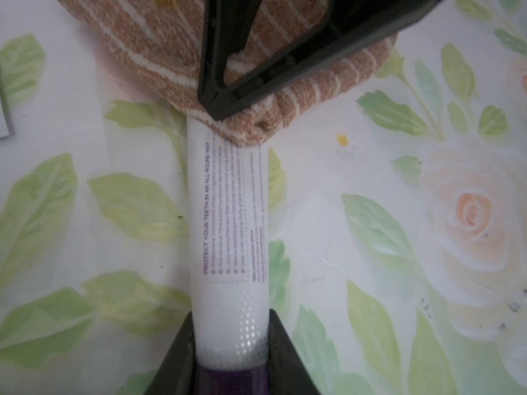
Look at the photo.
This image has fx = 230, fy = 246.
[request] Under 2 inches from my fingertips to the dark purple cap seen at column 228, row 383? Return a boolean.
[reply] True
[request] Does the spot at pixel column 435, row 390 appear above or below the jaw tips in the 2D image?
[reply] Below
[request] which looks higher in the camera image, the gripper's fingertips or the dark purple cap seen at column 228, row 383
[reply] The gripper's fingertips
